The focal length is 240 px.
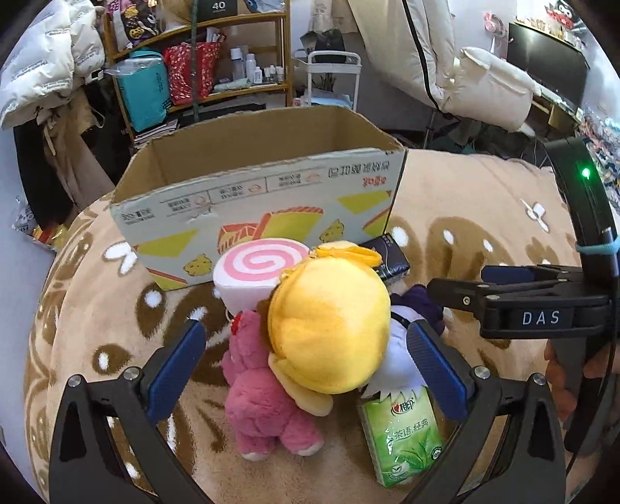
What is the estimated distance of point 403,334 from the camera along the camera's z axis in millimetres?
152

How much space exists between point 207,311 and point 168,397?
0.15 metres

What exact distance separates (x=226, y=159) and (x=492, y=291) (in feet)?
0.98

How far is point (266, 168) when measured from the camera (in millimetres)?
151

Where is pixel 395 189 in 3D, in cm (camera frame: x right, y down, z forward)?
(8.3, -5.9, 20.8)

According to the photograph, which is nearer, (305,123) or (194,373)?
(194,373)

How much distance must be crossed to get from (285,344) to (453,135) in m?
1.49

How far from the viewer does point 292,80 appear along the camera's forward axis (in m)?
0.82

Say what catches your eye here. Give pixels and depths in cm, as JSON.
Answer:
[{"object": "open cardboard box", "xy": [256, 202], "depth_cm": 16.9}, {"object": "white cart", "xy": [334, 68], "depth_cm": 62.8}, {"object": "pink-swirl roll plush", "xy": [252, 271], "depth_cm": 16.9}, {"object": "yellow plush", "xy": [329, 326], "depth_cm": 12.7}, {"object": "green tissue pack", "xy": [403, 438], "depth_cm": 12.0}, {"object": "pink plush bear", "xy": [264, 396], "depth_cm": 12.7}]

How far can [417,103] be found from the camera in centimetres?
116.5

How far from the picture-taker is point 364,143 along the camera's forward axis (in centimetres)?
23.8

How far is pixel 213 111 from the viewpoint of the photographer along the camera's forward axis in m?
0.82

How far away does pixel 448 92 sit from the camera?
54.1 centimetres

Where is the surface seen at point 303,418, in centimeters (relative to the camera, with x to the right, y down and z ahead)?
(-0.2, 10.8, 12.9)

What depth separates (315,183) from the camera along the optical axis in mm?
173

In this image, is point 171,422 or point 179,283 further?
point 179,283

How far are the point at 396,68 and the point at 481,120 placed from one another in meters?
0.35

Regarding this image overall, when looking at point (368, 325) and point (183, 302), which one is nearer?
point (368, 325)
